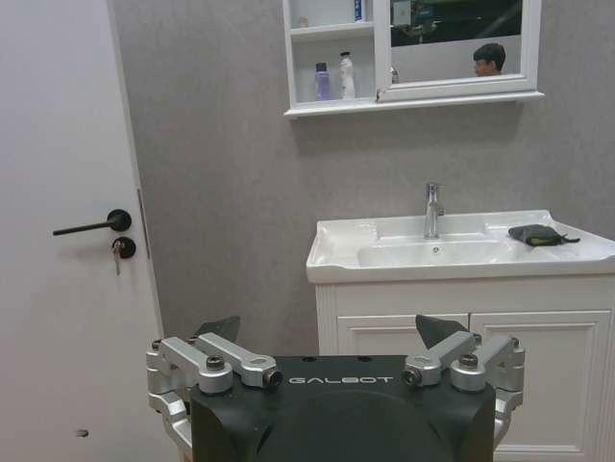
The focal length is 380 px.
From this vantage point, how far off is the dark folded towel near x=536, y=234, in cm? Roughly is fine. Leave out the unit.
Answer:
112
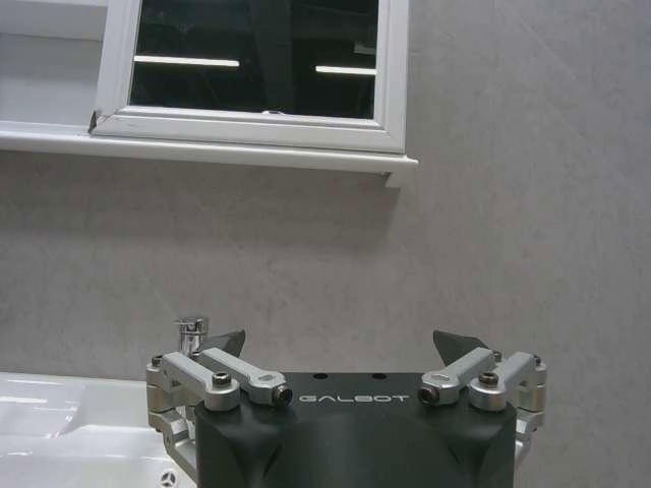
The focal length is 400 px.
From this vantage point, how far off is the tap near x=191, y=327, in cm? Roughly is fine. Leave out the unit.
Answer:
58
